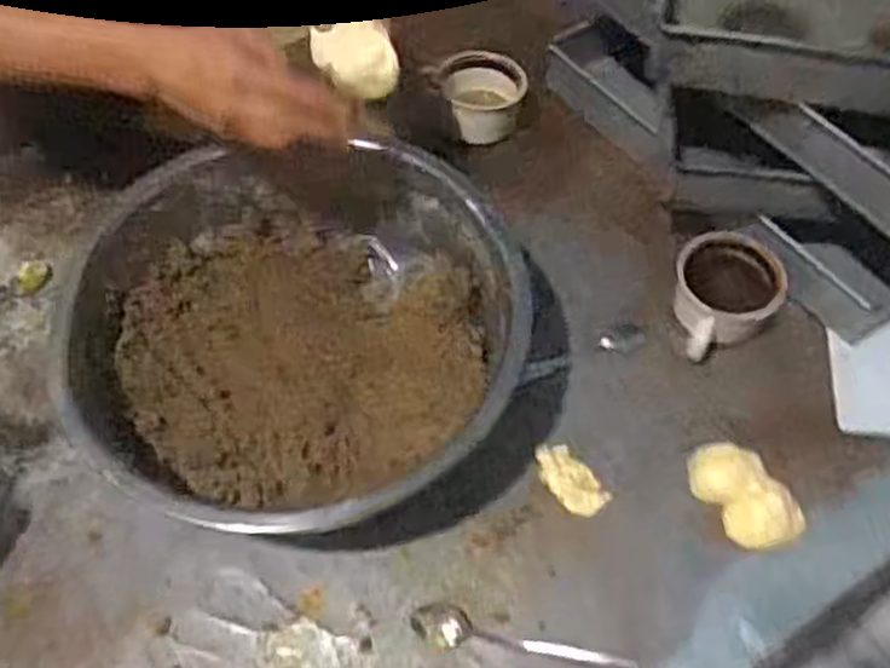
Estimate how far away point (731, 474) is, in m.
0.70
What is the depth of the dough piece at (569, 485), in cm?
72.9
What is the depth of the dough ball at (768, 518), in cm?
69.6
